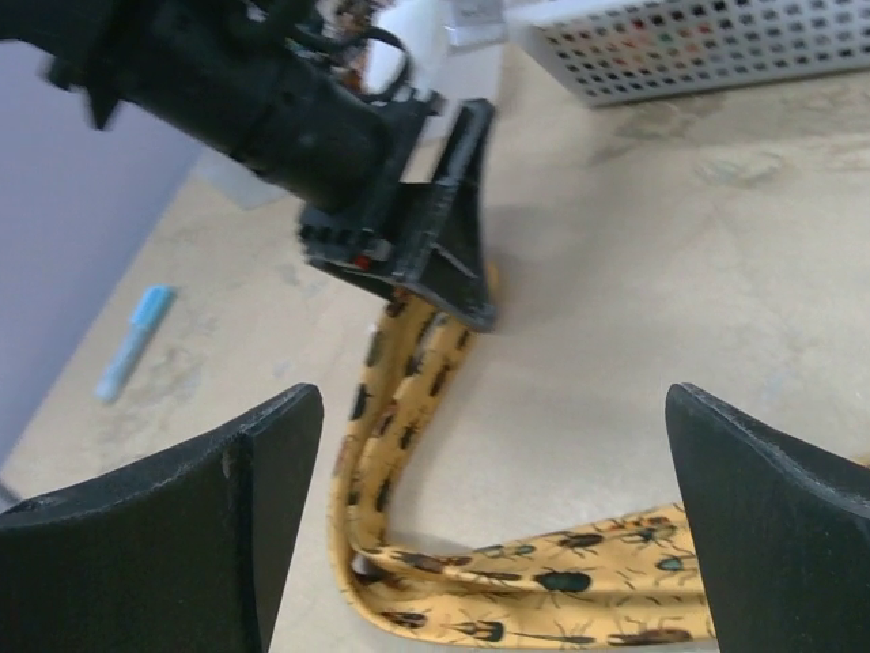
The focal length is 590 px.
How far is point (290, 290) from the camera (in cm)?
48.0
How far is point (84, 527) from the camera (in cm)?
6.5
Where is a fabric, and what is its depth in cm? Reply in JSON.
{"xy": [590, 585], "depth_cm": 24.6}
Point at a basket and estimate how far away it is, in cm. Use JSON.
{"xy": [625, 51], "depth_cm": 32.7}
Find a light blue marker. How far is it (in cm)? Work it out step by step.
Pixel: (150, 313)
Edge pixels: (101, 399), (165, 285)
Apparent span = sqrt((165 - 101)^2 + (399 - 285)^2) = 131 px
Actual span ≈ 11.8 cm
Distance = focal length * actual span / apparent span = 590 * 11.8 / 131 = 53.1 cm
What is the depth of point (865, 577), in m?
0.070
